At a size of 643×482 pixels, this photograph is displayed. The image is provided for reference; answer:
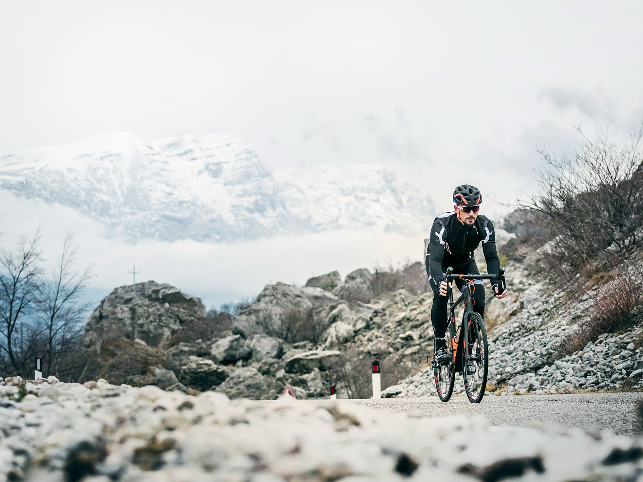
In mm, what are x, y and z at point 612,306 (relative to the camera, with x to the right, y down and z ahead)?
(5408, 1224, 9529)

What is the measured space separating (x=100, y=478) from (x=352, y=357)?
3241 centimetres

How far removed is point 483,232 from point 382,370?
2438 centimetres

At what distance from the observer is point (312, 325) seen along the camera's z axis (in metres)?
47.5

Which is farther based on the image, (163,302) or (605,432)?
(163,302)

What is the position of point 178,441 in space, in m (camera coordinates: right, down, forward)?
(-0.65, 0.92, 2.35)

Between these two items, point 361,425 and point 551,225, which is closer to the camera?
point 361,425

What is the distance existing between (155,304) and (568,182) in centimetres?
6146

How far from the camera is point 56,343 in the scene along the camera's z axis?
34.6 meters

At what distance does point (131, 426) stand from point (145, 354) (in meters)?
49.4

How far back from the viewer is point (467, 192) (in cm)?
588

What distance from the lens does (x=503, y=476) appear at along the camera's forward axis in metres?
2.15

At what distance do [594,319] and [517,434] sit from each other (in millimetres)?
8422

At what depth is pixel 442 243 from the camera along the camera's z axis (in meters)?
6.24

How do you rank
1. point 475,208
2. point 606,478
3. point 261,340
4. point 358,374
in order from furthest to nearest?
1. point 261,340
2. point 358,374
3. point 475,208
4. point 606,478

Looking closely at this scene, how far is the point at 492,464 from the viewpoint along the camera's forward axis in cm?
219

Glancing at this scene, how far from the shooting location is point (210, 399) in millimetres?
3187

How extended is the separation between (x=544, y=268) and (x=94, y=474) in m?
17.6

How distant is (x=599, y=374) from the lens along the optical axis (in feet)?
27.3

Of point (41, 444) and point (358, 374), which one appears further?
point (358, 374)

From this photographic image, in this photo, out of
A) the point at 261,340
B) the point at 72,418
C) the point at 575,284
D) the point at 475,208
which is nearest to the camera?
the point at 72,418

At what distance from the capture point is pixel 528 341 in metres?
12.3

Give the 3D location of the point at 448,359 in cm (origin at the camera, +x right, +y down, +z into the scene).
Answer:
(161, 150, 647)
